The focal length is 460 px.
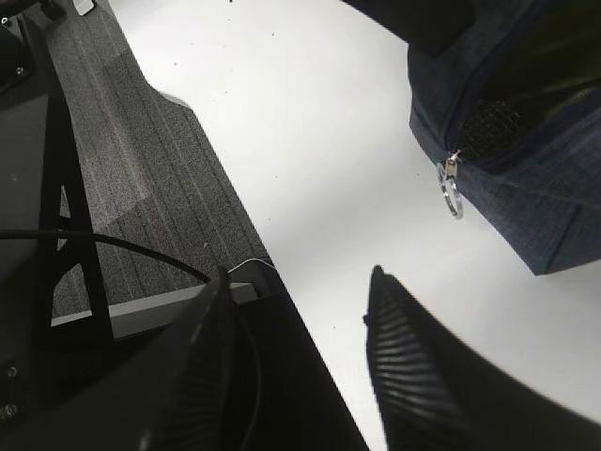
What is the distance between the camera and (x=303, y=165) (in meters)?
0.354

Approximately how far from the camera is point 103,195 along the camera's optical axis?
1.425 meters

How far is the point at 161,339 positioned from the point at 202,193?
4.116 feet

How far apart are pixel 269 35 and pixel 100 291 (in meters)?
0.332

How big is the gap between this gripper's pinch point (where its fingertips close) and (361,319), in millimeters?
196

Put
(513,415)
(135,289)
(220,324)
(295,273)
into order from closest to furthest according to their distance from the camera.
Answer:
(513,415) < (220,324) < (295,273) < (135,289)

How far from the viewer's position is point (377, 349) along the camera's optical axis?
4.21 inches

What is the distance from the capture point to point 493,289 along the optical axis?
11.25 inches

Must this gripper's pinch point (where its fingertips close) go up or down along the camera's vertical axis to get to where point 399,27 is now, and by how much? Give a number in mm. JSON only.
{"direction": "up", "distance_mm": 93}

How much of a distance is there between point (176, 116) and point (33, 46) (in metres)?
0.996

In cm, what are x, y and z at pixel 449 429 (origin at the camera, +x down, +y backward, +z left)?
(3.0, -6.3, -2.0)

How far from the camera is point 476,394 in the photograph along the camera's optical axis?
0.069 meters

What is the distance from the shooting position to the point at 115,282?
4.296 feet

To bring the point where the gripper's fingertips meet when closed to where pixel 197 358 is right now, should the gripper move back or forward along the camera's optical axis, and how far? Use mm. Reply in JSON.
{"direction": "back", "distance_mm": 36}

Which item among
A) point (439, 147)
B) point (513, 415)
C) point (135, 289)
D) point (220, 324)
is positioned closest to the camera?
point (513, 415)

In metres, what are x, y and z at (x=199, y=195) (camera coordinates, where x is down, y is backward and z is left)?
(-0.035, -1.313, 0.294)

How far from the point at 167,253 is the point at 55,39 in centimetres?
101.8

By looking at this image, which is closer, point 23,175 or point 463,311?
point 463,311

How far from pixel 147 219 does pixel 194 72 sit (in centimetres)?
100.7

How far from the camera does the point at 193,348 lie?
0.273ft

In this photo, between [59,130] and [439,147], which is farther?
[59,130]

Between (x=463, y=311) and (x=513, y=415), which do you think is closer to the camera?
(x=513, y=415)

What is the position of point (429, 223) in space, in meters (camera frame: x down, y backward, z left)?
(0.010, -0.311, -0.086)

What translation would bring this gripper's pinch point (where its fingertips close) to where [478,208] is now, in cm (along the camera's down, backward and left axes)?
(-2.6, -16.1, -10.8)

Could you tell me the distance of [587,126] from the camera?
13.5 cm

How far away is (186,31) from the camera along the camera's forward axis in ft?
1.428

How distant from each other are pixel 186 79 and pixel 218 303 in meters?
0.356
